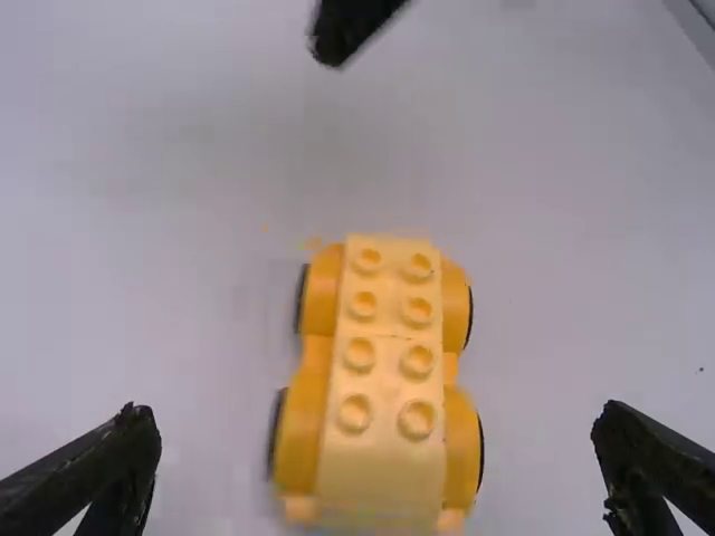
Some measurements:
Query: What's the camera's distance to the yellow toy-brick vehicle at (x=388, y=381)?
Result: The depth is 115 millimeters.
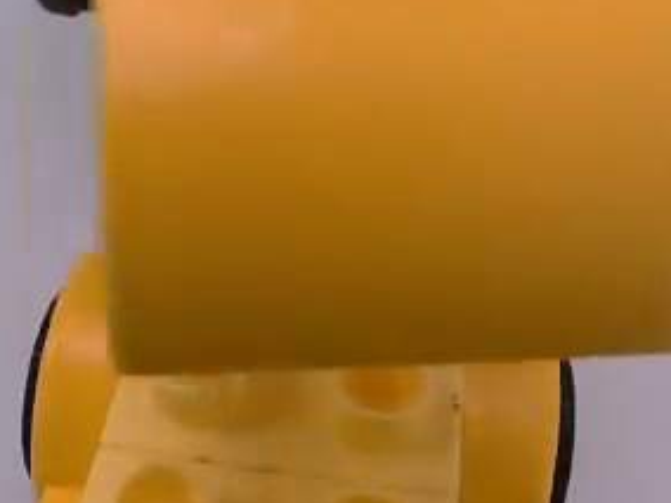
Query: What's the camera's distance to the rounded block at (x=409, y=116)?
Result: The depth is 48 millimeters.
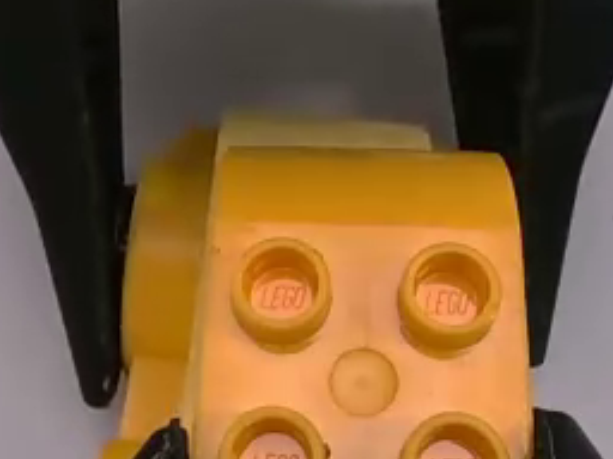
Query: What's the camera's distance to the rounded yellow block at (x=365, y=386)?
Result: The depth is 89 millimeters.
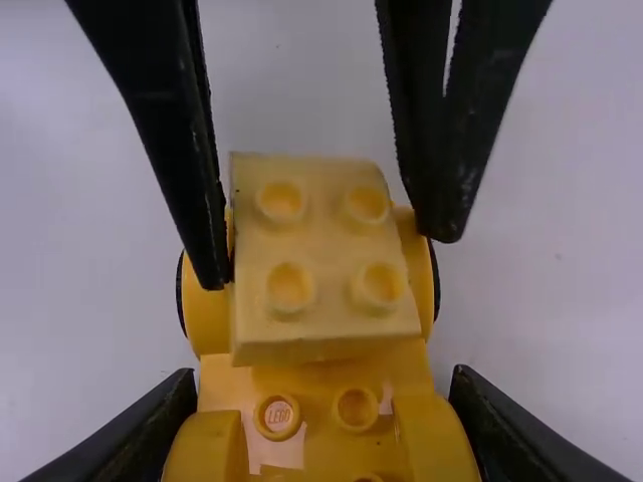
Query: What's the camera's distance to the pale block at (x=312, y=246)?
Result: The depth is 74 millimeters.
